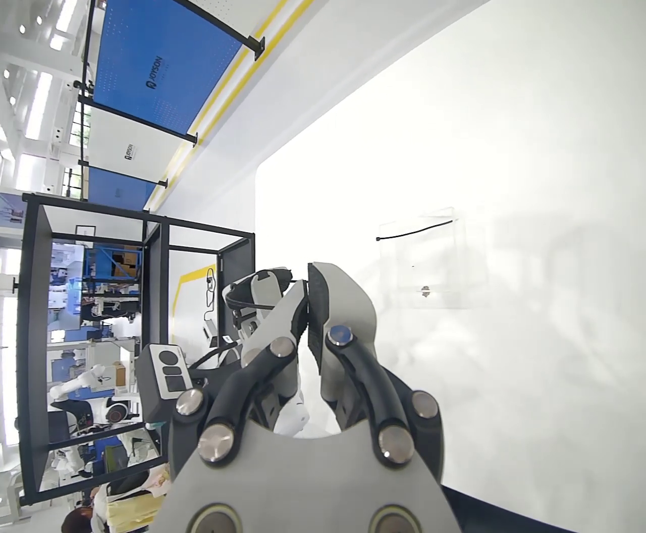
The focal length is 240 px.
Relative to the camera, the point at column 498, row 224 sits at a depth of 0.3 meters.
In camera coordinates, the point at column 140, row 500 has a depth of 1.4 meters.
The point at column 232, row 28 sits 1.9 meters from the camera.
Along the depth axis, the point at column 49, row 213 lies beyond the point at column 409, row 339 by 2.9 meters.
The distance from the camera to the point at column 204, row 201 is 2.7 meters.
The real-world distance between the point at column 49, row 213 and the point at column 140, row 500 is approximately 3.9 meters.
The distance between the lens and the point at column 85, row 117 is 2.6 meters.
